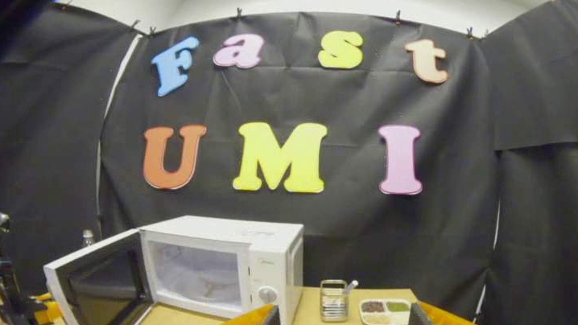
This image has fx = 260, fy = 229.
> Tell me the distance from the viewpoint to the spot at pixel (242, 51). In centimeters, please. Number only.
110.2
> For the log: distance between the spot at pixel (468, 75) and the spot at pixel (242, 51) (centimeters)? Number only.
104.6
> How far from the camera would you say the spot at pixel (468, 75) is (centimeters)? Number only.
93.0
